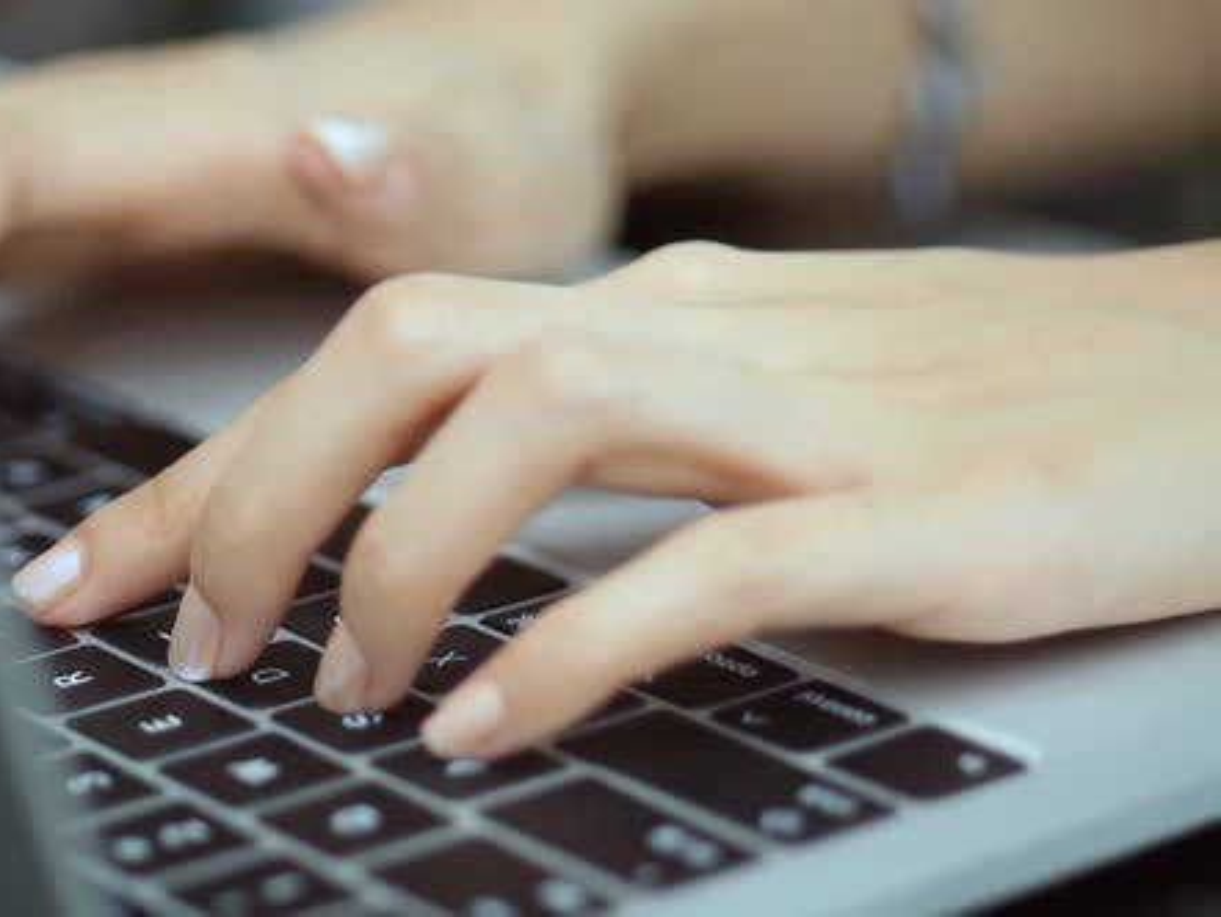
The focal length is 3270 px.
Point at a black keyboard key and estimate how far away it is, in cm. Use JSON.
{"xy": [725, 777], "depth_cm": 35.8}
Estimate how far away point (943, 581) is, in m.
0.380
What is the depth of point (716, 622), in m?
0.367
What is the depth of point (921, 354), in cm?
42.3
